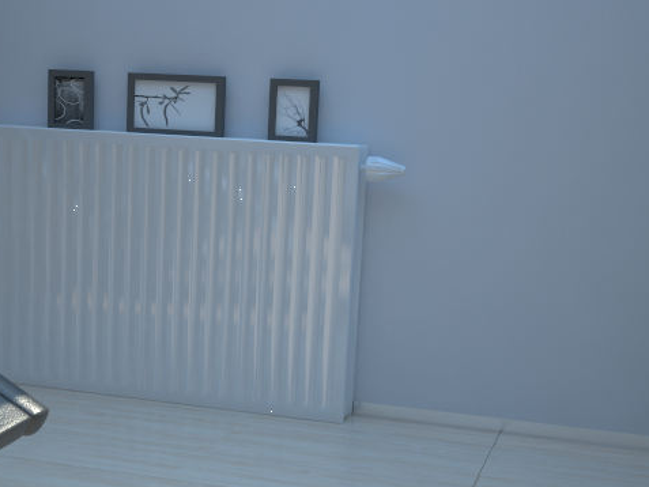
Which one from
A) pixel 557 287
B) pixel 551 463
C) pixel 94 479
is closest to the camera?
pixel 94 479

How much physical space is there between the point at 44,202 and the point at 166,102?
0.48 m

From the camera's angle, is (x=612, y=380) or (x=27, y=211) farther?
(x=27, y=211)

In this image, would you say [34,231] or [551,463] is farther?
[34,231]

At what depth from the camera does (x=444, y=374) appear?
351cm

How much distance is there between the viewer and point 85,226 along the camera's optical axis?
11.9ft

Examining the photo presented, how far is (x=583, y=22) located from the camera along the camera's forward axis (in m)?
3.33

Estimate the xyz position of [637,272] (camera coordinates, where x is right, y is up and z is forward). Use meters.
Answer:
(0.86, -0.08, 3.35)

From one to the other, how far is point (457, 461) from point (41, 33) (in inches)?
71.6

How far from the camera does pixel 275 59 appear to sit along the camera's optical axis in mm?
3554

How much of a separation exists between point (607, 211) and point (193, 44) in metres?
1.29

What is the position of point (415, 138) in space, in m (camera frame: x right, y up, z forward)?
(0.26, 0.30, 3.47)

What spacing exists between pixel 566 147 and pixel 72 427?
1.56m

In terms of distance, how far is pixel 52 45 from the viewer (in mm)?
3729

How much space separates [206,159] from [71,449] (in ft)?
3.08

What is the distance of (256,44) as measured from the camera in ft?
11.7

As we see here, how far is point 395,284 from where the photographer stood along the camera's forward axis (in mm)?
3523

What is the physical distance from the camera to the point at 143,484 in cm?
281

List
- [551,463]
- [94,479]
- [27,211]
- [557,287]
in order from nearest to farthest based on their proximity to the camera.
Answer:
[94,479] → [551,463] → [557,287] → [27,211]

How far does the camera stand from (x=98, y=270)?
363 cm

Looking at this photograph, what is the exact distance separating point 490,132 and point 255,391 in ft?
3.29

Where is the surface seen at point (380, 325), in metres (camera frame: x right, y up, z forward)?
(0.16, -0.24, 3.55)

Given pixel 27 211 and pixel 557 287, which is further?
pixel 27 211
